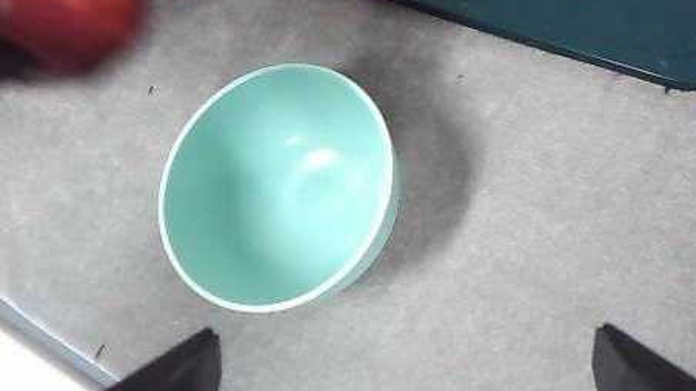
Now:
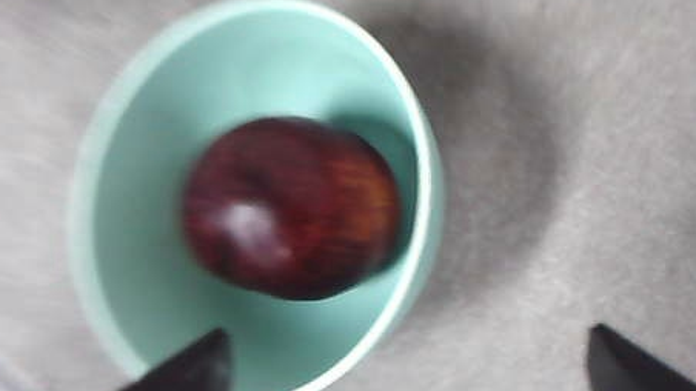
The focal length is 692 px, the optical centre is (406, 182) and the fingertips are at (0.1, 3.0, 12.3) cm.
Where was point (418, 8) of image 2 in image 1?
[380, 78]
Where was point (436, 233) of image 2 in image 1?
[392, 214]
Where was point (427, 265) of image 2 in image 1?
[385, 233]
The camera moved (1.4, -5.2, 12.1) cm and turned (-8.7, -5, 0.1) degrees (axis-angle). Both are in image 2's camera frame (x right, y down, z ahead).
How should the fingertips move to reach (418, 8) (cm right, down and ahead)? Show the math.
In image 1: (380, 78)
Lens distortion: small
Corrected for the turn = (380, 78) rotated by (8.7, 5, -0.1) degrees = (440, -33)
Shift in y = -33 - 8 = -41 px
Pixels from centre = -33 - 182 = -215 px
Depth = (focal length * move down - pixels from centre * move ahead) / shift = (692 * (-5.2) - (-215) * 12.1) / (-41) = (-3598.4 - (-2601.5)) / (-41) = -996.9 / (-41) = 24.3 cm
Right of the camera = (x - centre x) * depth / focal length = (418 - 406) * 24.3 / 692 = 0.4 cm
Down from the camera = (y - centre y) * depth / focal length = (8 - 182) * 24.3 / 692 = -6.1 cm
Offset = (right, down, depth) - fingertips = (0.4, -6.1, 24.3) - (0.1, 3.0, 12.3) = (0.3, -9.1, 12.0) cm
Between the fingers? no
